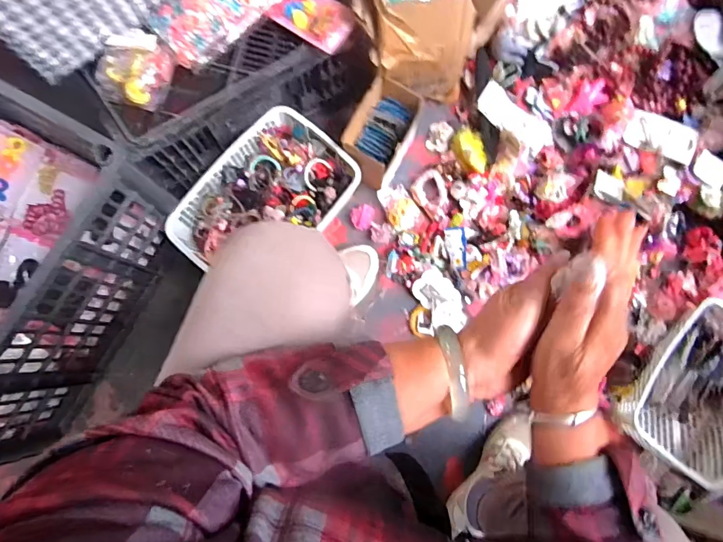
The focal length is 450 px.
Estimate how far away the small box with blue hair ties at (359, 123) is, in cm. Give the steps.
Opposite edges: (408, 90), (363, 181)
Real span ≈ 18.1 cm
Span in pixels = √((408 - 363)² + (181 - 90)²) = 102 px
Distance from the camera = focal length · real span / span in pixels = 450 · 18.1 / 102 = 79.9 cm
